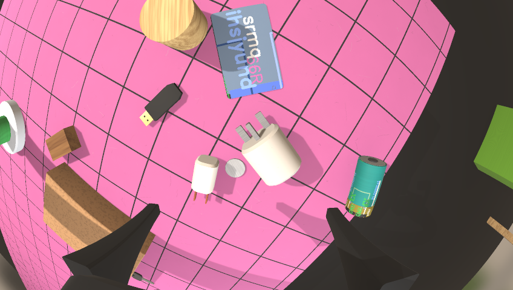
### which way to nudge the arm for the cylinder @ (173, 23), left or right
left

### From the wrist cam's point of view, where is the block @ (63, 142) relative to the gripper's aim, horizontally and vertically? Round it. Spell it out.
left by twenty-three centimetres / up by two centimetres

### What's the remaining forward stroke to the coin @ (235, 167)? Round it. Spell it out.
ten centimetres

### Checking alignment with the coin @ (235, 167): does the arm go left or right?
left

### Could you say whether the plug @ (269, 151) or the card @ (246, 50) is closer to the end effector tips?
the plug

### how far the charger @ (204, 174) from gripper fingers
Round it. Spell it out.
eight centimetres

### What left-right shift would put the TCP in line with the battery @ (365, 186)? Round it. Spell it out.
right by twelve centimetres

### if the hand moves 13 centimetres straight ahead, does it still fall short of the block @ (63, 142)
no

